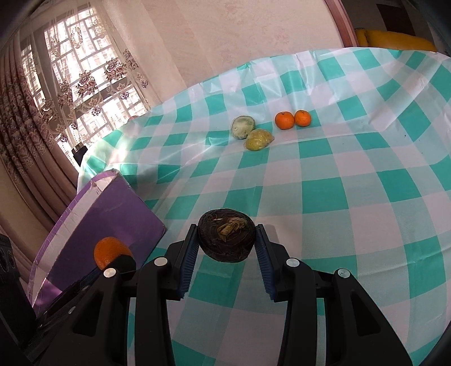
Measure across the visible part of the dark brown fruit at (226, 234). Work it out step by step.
Physical size ≈ 3.9 cm
Edges: (226, 208), (226, 262)
Apparent size = 262 − 208 = 54 px
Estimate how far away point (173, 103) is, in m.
0.504
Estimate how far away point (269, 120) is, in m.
0.404
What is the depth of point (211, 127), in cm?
46.0
